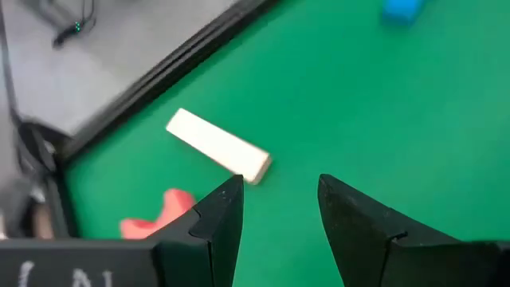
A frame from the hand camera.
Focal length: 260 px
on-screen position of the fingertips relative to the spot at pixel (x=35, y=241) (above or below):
above
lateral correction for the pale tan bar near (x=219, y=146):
left
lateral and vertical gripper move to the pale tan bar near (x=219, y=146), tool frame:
left: 0.048 m; down: 0.033 m
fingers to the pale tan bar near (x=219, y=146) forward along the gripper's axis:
0.145 m
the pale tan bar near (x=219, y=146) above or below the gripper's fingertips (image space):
above
